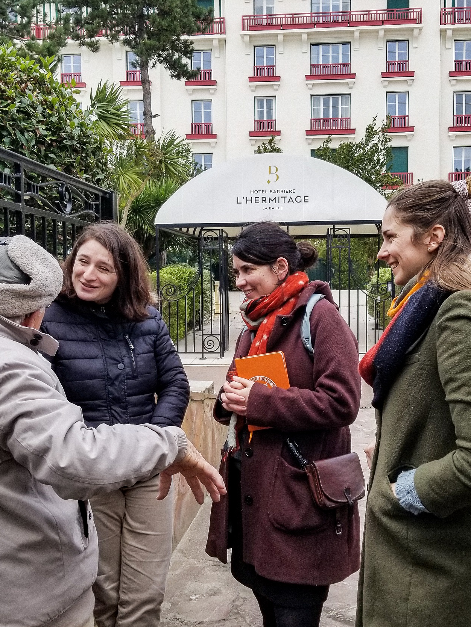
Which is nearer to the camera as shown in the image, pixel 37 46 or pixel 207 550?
pixel 207 550

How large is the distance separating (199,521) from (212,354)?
787cm

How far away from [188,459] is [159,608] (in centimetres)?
87

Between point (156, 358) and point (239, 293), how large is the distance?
22182 millimetres

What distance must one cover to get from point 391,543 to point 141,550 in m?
1.12

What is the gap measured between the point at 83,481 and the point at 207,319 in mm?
17059

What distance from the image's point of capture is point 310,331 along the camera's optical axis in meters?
2.27

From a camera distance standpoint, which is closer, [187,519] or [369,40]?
[187,519]

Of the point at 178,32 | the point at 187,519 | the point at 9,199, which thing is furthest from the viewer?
the point at 178,32

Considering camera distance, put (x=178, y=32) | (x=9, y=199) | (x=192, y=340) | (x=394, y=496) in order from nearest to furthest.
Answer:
(x=394, y=496)
(x=9, y=199)
(x=192, y=340)
(x=178, y=32)

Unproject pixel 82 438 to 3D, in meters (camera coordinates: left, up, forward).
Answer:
(0.31, -0.25, 1.42)

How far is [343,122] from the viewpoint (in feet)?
108

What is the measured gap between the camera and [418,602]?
158 centimetres

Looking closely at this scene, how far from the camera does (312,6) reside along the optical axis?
33.0m

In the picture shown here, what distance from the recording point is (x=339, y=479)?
210cm

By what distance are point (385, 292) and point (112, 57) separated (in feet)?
82.2

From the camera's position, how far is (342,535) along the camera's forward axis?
7.05 ft

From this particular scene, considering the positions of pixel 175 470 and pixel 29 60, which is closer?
pixel 175 470

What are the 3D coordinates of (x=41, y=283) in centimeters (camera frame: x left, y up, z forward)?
(43, 7, 158)

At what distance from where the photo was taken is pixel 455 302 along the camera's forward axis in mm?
1555

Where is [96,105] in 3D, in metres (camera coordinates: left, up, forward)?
(2.10, 3.16, 10.72)

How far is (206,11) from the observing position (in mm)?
23468

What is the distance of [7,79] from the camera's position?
13.7 ft
